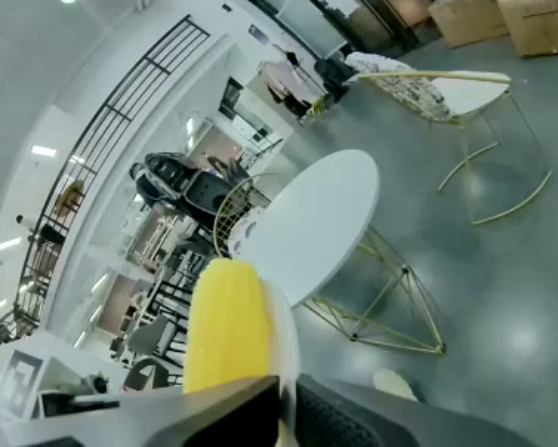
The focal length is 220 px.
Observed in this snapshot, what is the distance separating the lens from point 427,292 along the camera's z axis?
0.779 m

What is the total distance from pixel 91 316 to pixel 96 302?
0.409 metres

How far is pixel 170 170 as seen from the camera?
1.712 metres

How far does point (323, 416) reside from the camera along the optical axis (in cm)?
6.7

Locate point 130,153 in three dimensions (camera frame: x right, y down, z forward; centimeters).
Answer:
(-305.3, -156.4, 426.5)

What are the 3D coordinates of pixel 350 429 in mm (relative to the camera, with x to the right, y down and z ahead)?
(24, 69, 53)

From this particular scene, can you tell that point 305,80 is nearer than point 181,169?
No

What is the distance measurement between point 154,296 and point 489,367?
307.1 cm

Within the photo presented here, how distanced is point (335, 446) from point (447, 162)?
149.1 cm

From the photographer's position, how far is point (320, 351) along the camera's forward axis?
1012mm

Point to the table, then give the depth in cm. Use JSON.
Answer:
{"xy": [311, 225], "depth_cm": 49.3}

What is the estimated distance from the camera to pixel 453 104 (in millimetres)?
557

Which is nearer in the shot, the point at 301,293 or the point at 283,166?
the point at 301,293

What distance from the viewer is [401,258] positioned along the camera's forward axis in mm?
990

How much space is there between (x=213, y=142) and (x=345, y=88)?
3.727 m

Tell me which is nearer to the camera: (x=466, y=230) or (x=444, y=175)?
(x=466, y=230)

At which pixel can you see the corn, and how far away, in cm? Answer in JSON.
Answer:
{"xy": [227, 326], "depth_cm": 11.7}

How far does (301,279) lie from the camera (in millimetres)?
398

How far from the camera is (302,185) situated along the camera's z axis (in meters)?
0.660
